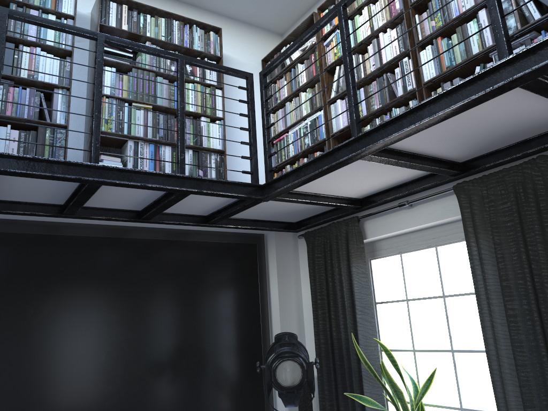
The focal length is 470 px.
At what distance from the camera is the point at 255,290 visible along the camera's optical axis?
4.11 m

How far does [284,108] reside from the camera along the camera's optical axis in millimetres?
4296

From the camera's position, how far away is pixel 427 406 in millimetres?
3171

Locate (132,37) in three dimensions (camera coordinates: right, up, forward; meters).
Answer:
(-1.10, 1.17, 3.71)

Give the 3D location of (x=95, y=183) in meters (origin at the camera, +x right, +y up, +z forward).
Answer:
(-0.98, 0.01, 2.60)

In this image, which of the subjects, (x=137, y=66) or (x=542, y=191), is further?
(x=137, y=66)

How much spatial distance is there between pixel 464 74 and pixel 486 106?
0.81 metres

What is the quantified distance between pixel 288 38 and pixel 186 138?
142 centimetres

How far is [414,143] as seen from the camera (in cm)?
252

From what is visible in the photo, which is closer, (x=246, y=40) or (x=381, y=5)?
(x=381, y=5)

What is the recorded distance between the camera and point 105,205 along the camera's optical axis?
3.33 m

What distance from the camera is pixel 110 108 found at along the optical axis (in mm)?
3405

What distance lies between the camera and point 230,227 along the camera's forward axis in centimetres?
396

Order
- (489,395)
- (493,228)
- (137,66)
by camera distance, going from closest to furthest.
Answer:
(493,228) < (489,395) < (137,66)

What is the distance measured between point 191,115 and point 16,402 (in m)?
2.30

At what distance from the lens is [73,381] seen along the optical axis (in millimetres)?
3169

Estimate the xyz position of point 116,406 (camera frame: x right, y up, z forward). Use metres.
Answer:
(-1.09, -1.52, 3.27)

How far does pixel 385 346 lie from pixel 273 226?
4.67 ft

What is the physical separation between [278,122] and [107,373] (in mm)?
2476

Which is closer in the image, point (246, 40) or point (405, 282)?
point (405, 282)

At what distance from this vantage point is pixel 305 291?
4187mm

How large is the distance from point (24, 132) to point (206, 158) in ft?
4.21

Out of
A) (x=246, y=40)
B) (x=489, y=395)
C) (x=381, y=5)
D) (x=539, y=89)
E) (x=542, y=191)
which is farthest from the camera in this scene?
(x=246, y=40)
